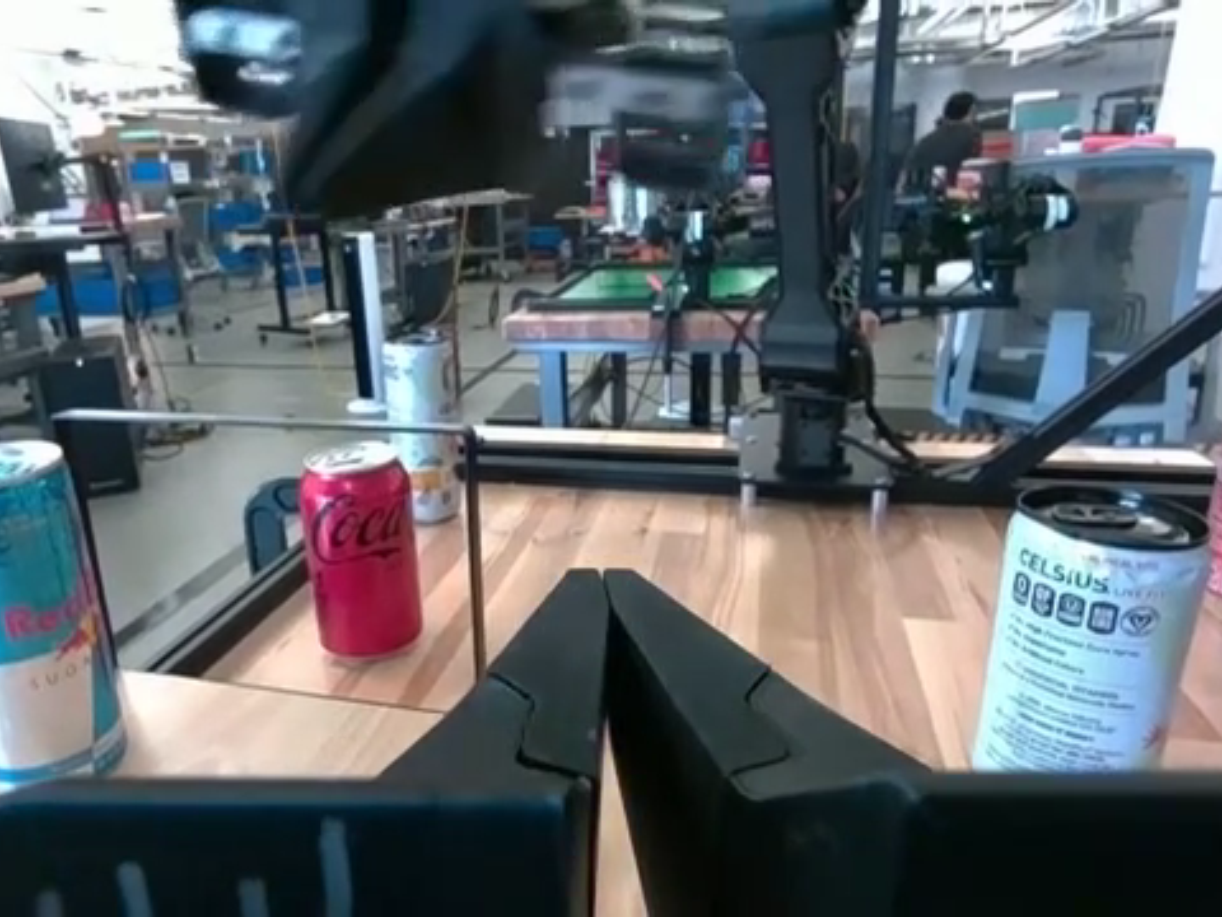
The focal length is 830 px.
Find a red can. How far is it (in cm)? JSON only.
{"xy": [352, 485], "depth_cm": 46.7}
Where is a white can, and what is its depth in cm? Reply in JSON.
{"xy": [1103, 574], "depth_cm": 25.6}
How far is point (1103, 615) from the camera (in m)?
0.259
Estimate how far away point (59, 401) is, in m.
3.401
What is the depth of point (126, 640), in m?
2.290
